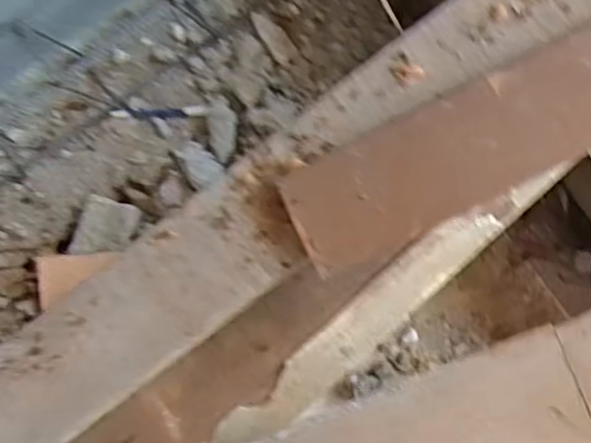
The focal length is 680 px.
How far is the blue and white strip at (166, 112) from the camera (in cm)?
99.7
